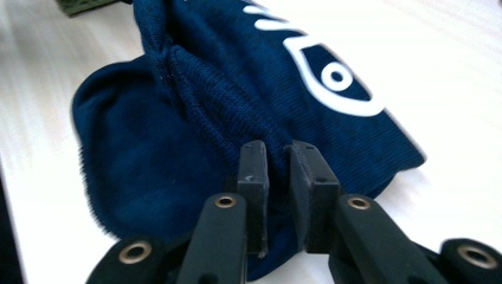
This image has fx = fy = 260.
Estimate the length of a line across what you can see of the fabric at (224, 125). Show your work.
True span ≈ 17.4 cm
Opposite edges: (103, 225), (323, 45)
Span in the image = √((323 - 103)² + (225 - 45)²) = 284 px
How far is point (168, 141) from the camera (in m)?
0.180
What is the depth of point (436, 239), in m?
0.157
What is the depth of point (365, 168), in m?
0.130
